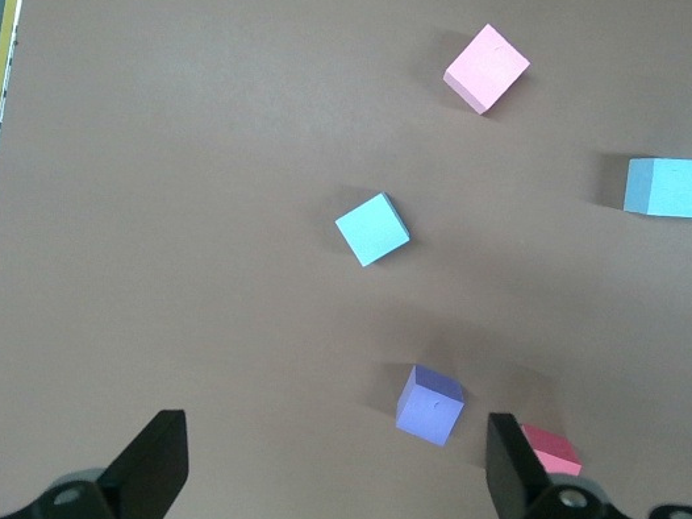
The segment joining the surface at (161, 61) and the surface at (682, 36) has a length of 23.6 inches.
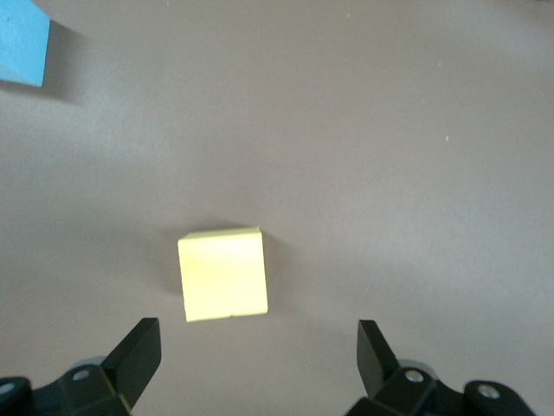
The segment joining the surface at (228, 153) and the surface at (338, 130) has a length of 4.1 inches.
